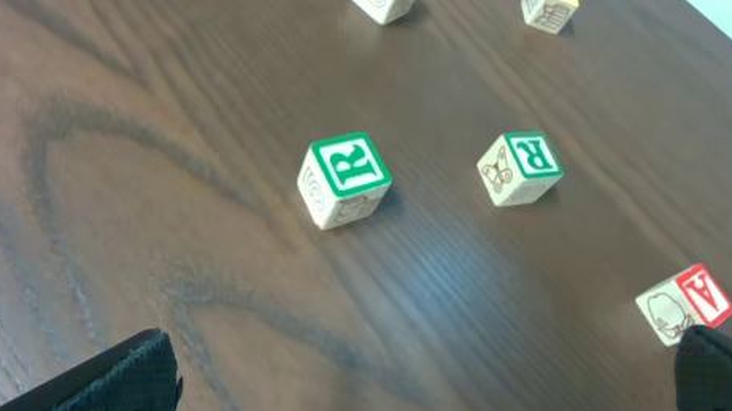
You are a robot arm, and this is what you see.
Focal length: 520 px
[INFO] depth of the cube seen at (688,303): 9.8 inches
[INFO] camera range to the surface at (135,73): 10.1 inches
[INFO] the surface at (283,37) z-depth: 11.7 inches
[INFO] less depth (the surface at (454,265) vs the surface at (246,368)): the surface at (246,368)
